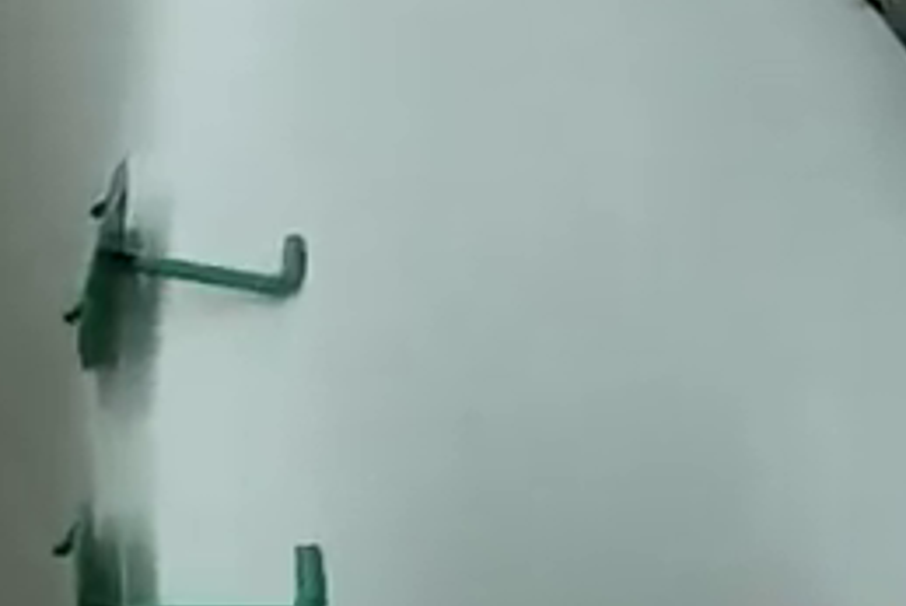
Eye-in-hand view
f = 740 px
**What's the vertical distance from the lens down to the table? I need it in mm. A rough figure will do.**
It's 131 mm up.

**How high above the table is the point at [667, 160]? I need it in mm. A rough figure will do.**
Its height is 0 mm.

